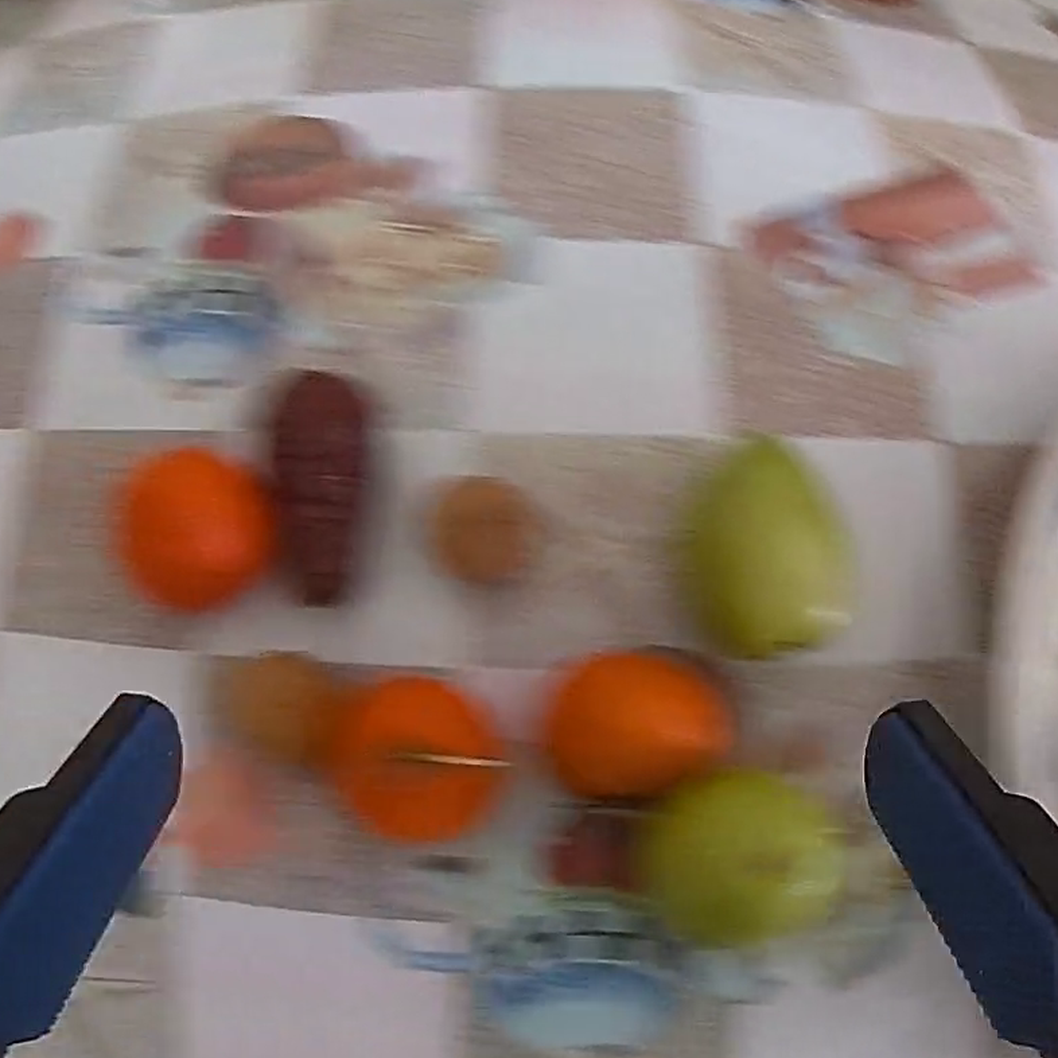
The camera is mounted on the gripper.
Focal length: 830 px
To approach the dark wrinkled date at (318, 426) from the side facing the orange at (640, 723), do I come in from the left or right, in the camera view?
Right.
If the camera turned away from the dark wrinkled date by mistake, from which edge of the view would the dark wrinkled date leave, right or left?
Left.
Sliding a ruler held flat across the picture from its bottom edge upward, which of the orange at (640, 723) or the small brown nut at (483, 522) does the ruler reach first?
The orange.
